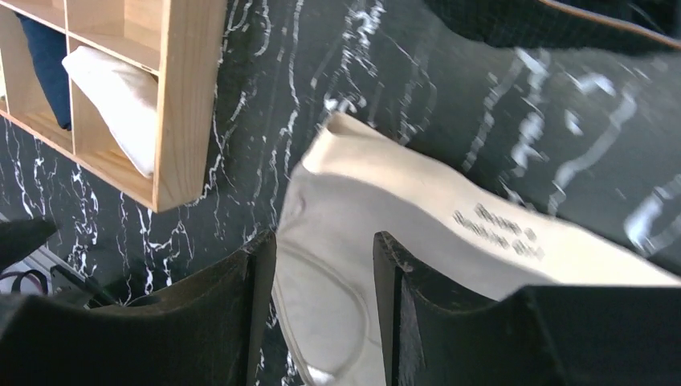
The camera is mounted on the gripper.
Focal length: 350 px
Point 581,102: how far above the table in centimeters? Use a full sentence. Point 581,102 is 0.0 cm above the table.
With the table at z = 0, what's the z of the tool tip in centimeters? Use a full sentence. To bring its tips level with the table, the hand must descend 10.4 cm.
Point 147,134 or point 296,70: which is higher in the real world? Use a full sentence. The one that's higher is point 147,134.
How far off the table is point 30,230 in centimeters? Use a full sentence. Relative to the table, the height of point 30,230 is 13.4 cm.
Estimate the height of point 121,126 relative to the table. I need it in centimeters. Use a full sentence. Measured up from the table, point 121,126 is at 4.7 cm.
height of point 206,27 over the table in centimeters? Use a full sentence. Point 206,27 is 1.7 cm above the table.
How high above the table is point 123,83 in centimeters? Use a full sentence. Point 123,83 is 4.1 cm above the table.
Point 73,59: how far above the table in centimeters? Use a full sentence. Measured up from the table, point 73,59 is at 5.7 cm.
